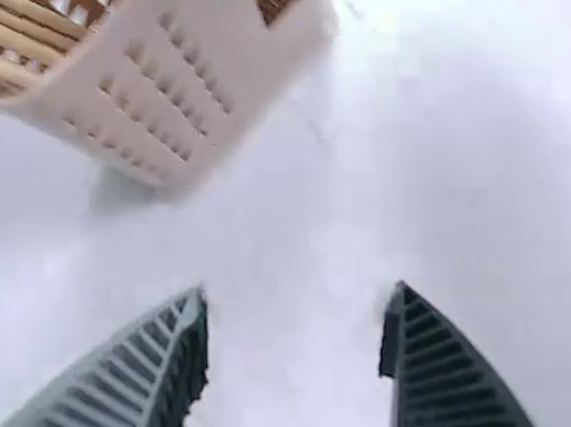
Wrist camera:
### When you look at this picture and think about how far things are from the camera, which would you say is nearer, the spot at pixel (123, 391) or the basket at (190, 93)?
the spot at pixel (123, 391)

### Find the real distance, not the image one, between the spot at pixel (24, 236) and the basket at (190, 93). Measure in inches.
6.3 inches

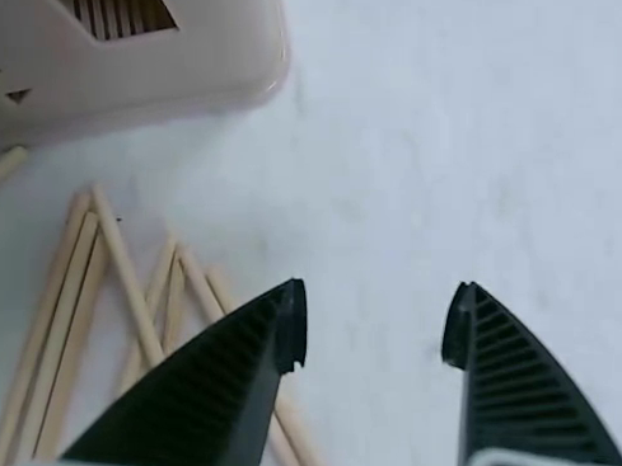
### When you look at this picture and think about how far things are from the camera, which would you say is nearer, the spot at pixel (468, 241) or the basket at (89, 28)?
the basket at (89, 28)

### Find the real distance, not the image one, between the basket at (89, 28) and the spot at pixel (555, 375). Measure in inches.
5.4 inches

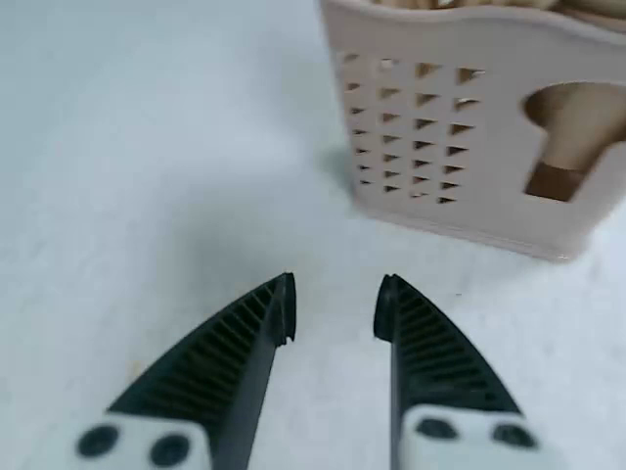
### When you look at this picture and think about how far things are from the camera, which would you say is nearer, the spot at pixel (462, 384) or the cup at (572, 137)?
the spot at pixel (462, 384)

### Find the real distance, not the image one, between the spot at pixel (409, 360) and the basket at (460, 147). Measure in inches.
5.0 inches

